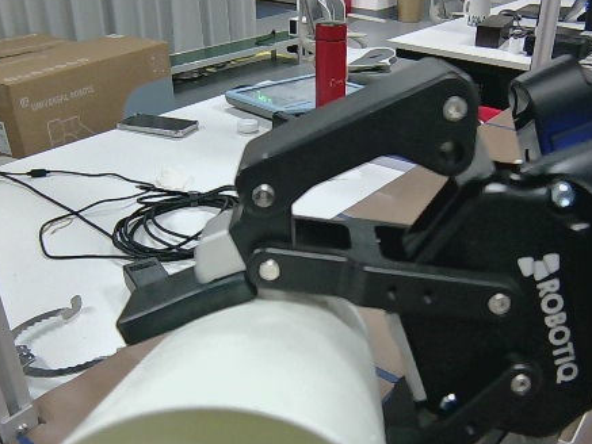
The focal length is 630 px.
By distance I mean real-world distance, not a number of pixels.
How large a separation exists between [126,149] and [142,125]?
0.114 meters

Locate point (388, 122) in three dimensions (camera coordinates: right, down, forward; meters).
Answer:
(0.021, -0.023, 0.142)

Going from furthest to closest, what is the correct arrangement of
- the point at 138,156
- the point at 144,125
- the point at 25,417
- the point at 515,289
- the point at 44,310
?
1. the point at 144,125
2. the point at 138,156
3. the point at 44,310
4. the point at 25,417
5. the point at 515,289

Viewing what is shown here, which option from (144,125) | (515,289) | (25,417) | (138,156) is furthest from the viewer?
(144,125)

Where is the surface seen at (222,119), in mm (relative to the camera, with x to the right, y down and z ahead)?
(-161, -227, 1421)

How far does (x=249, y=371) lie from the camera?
0.426ft

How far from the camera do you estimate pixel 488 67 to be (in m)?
1.948

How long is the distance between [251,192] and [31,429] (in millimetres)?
446

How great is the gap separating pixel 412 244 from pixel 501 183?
0.093ft

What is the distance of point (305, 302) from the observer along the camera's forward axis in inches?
6.72

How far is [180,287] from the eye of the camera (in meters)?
0.163

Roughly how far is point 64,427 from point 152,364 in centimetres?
42.6

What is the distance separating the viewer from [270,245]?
15.3cm

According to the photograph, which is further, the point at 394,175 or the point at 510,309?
the point at 394,175

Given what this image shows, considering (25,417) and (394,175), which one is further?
(394,175)

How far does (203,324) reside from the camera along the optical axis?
15.5cm

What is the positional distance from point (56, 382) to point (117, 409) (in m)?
0.600

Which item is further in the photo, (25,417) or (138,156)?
(138,156)

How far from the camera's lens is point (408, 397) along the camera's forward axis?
0.597 ft

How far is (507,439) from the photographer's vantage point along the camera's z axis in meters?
0.187

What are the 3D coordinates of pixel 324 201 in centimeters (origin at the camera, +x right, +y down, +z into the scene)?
(4.8, -3.5, 105.6)

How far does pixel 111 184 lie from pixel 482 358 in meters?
1.031

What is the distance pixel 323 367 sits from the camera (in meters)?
0.142
